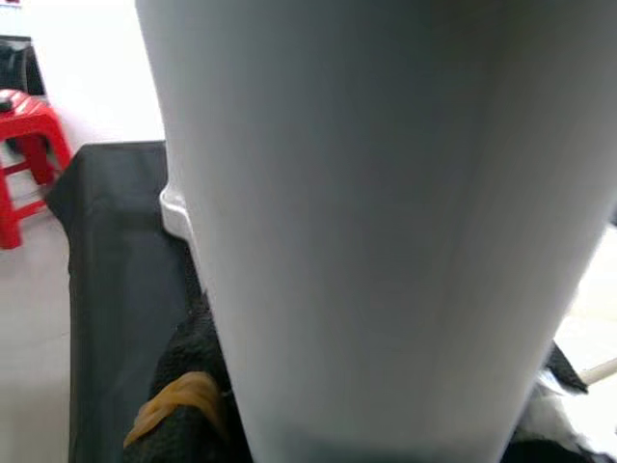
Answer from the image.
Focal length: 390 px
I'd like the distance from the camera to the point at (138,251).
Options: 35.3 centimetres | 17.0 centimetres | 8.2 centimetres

35.3 centimetres

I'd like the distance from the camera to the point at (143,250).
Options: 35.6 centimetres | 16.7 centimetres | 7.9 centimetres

35.6 centimetres

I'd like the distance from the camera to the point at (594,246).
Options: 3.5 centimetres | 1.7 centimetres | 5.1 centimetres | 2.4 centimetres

5.1 centimetres

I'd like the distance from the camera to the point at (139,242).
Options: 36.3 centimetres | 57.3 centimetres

36.3 centimetres

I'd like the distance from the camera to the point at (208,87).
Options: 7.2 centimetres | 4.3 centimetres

4.3 centimetres

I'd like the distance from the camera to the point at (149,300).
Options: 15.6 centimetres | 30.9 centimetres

30.9 centimetres

